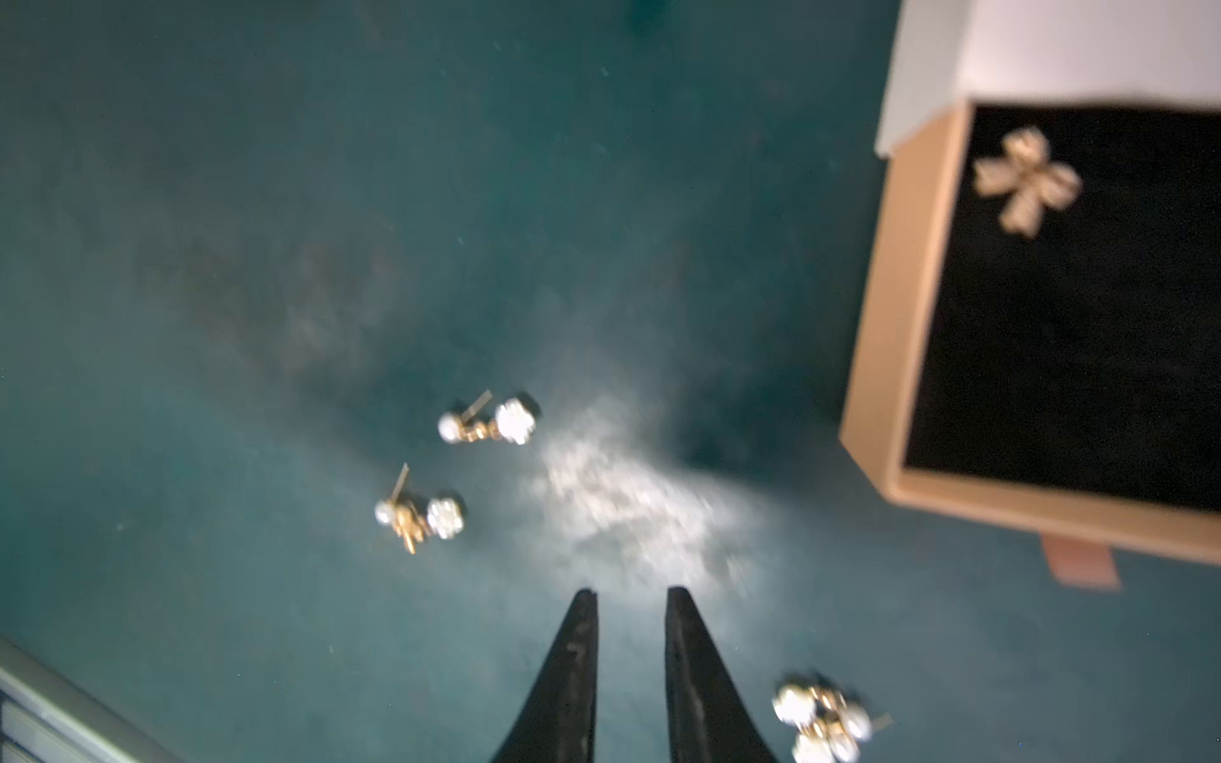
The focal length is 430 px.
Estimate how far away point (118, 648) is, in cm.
20.4
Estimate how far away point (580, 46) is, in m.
0.116
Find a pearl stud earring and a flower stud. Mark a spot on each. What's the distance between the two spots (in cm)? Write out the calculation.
Pearl stud earring: pixel (396, 512), depth ~ 15.2 cm
Flower stud: pixel (1045, 184), depth ~ 8.4 cm
Gap in the image plane ~ 18.1 cm
Depth gap = 15.2 - 8.4 = 6.8 cm
Distance = sqrt(gap in the image plane**2 + depth gap**2) = sqrt(18.1**2 + 6.8**2) = 19.3 cm
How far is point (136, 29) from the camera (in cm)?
14.1
